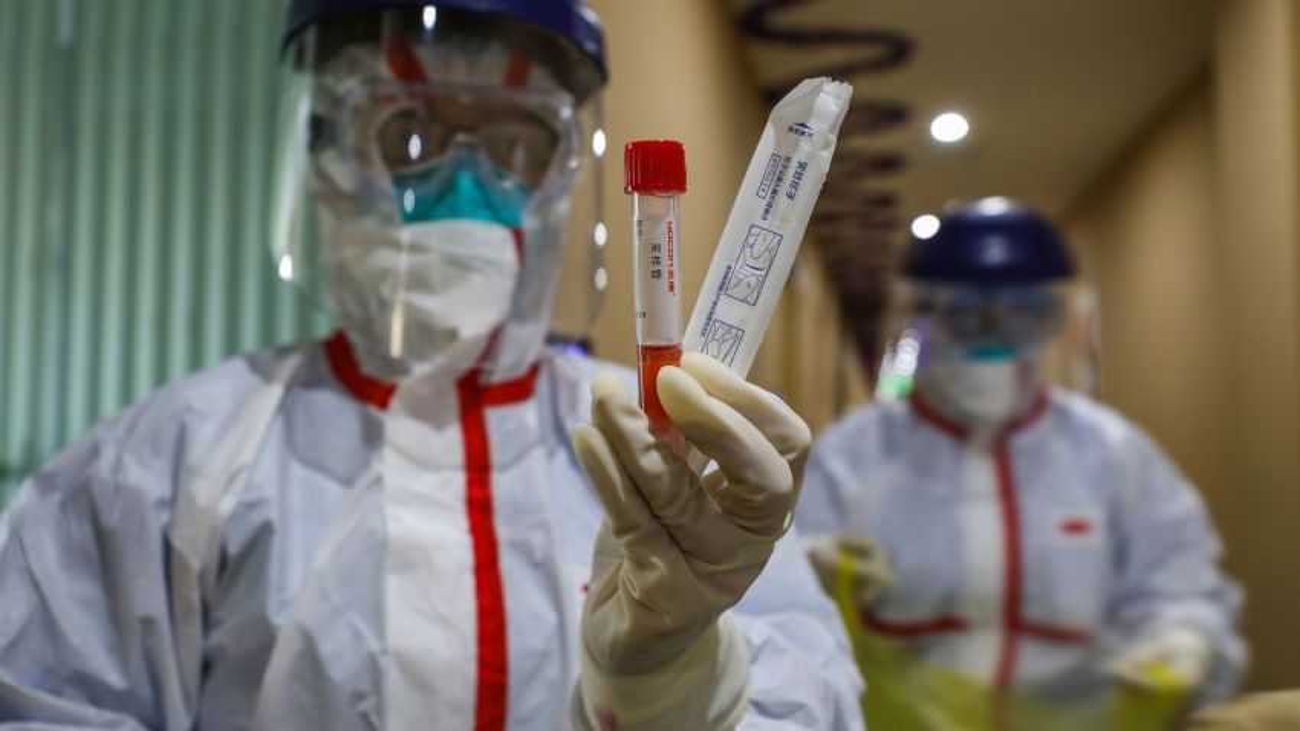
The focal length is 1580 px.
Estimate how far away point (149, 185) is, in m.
1.56
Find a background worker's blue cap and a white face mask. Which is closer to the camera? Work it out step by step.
Background worker's blue cap: at (990, 248), depth ≈ 175.4 cm
White face mask: at (424, 285), depth ≈ 107.5 cm
Compare the depths: 107.5 < 175.4
Closer to the camera: white face mask
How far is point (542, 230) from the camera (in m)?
1.14
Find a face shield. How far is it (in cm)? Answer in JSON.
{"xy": [430, 178], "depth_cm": 108.6}
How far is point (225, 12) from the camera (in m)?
1.57
